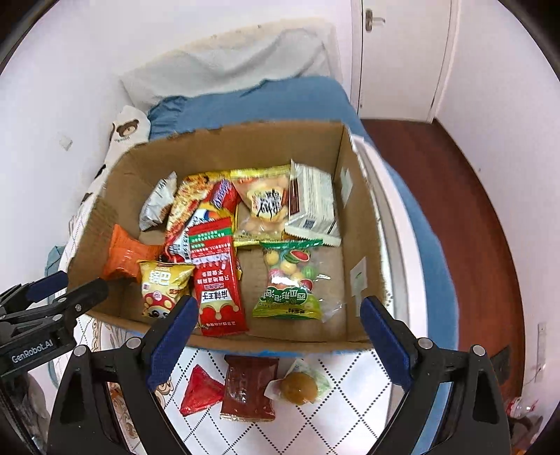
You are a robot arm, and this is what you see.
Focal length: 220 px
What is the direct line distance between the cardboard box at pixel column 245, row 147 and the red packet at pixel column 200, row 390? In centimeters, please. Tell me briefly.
~32.5 cm
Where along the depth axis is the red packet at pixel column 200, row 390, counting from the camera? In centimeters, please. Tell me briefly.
About 20.4 cm from the camera.
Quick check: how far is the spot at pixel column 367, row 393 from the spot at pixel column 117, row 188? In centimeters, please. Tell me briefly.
Roughly 43.0 cm in a straight line.
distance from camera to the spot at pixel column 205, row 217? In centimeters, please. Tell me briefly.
Close to 26.3 cm.
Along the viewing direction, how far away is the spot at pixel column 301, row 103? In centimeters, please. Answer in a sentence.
The spot at pixel column 301, row 103 sits about 95.6 cm away.
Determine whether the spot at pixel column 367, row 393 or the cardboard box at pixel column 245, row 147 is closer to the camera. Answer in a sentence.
The nearer one is the spot at pixel column 367, row 393.
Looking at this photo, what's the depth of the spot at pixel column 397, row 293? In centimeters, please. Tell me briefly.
Approximately 23.3 cm.
